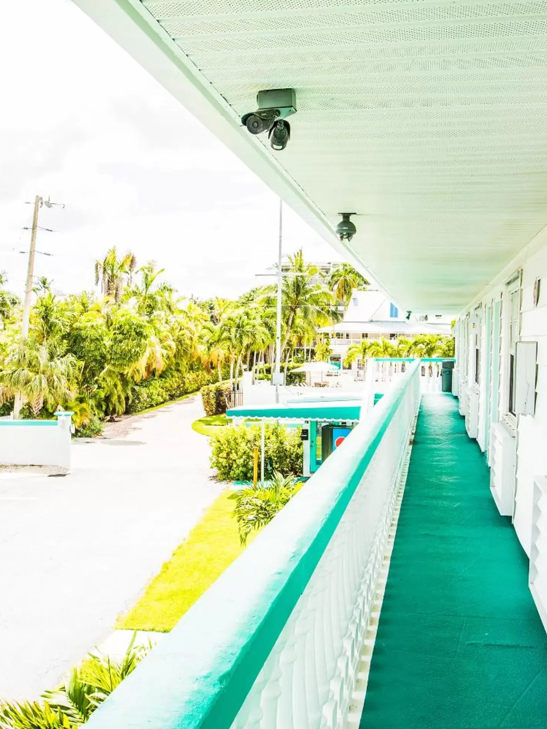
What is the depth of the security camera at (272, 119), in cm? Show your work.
Edge pixels: (276, 88), (276, 150)
Real span ~ 23.3 cm
Span in the image = 150 - 88 = 62 px
Focal length ~ 670 px
Depth = focal length * real span / span in the image = 670 * 23.3 / 62 = 251.8 cm
